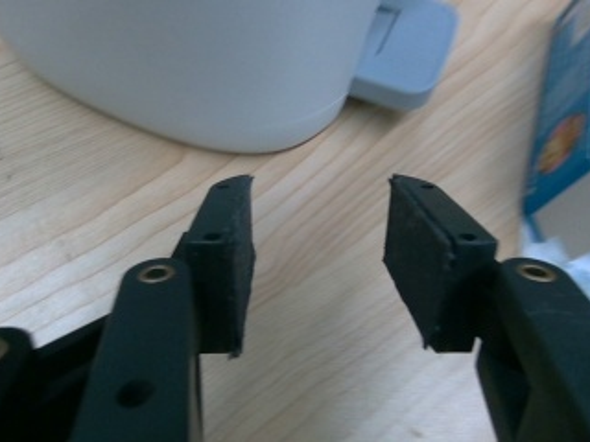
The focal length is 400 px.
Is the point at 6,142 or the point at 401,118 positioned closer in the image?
the point at 6,142

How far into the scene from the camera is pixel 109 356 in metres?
0.056

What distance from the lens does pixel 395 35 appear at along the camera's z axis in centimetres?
18.0

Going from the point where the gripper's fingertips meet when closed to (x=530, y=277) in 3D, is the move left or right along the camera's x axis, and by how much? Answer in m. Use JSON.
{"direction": "right", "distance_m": 0.033}

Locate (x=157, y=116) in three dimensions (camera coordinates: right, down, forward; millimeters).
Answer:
(-58, -44, 167)

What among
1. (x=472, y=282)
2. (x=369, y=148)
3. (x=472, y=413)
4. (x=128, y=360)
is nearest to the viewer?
(x=128, y=360)

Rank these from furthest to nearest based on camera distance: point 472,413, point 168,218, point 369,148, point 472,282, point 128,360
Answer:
1. point 369,148
2. point 168,218
3. point 472,413
4. point 472,282
5. point 128,360

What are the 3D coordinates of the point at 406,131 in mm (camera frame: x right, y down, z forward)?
(54, -43, 193)

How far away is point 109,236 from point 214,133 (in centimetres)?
5.8

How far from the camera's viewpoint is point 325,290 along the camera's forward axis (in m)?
0.151

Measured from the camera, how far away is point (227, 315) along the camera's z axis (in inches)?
3.30

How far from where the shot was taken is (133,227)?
0.507 feet

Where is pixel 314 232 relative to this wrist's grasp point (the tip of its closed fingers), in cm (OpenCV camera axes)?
(-0.2, 0.3, 5.0)

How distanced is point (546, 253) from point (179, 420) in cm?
16.5

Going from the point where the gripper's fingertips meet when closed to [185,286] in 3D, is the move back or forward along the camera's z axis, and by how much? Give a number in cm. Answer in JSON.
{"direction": "back", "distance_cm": 4.0}

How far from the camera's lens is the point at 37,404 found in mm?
61

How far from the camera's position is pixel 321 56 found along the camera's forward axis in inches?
5.50

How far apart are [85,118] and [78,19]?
0.048 metres

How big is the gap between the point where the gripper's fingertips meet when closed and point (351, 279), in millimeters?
49

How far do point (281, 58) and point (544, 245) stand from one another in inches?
5.12

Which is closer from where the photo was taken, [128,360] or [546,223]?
[128,360]

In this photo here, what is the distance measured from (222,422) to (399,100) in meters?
0.141

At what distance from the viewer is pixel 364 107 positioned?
7.77 inches

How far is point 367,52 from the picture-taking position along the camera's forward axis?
6.82 inches

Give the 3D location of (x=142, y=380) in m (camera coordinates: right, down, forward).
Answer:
(-0.020, 0.021, 0.053)

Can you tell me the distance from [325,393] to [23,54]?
0.623 feet

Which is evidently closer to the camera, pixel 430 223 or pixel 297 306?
pixel 430 223
